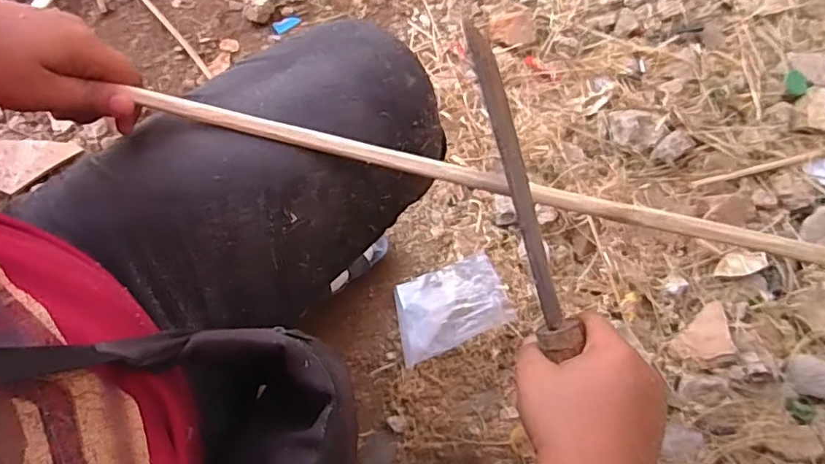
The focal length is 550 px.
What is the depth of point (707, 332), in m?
0.74
